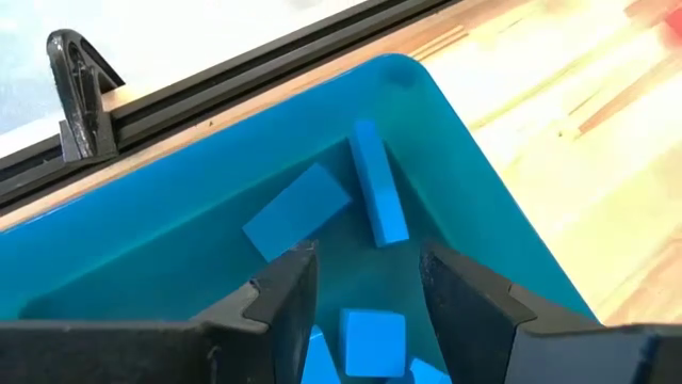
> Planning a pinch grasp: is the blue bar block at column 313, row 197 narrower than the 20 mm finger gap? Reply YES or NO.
NO.
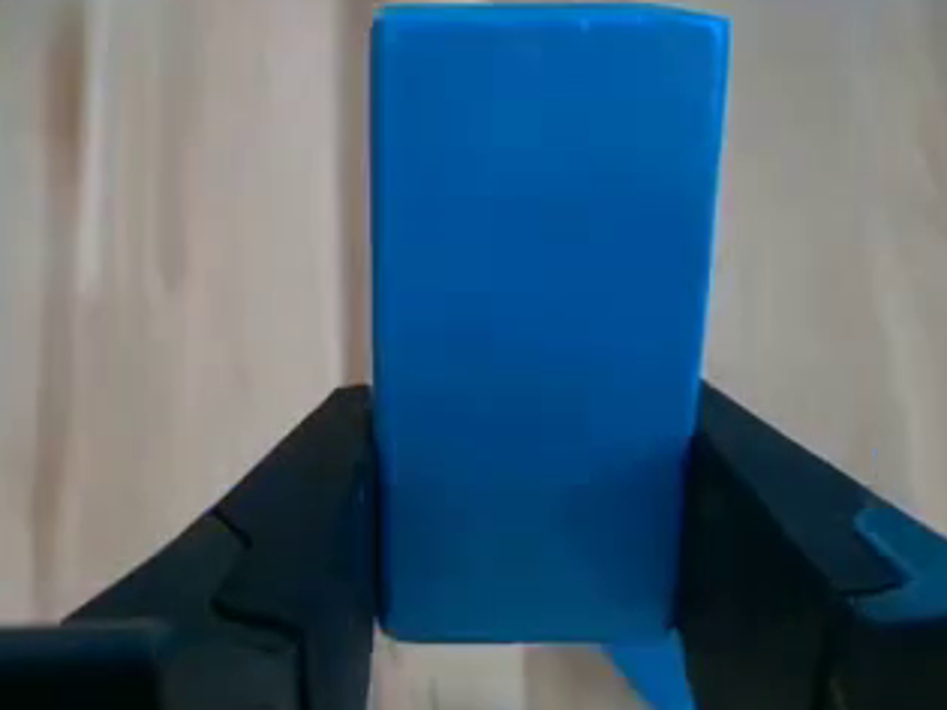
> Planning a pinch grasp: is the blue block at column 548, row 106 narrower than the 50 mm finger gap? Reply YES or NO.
YES.
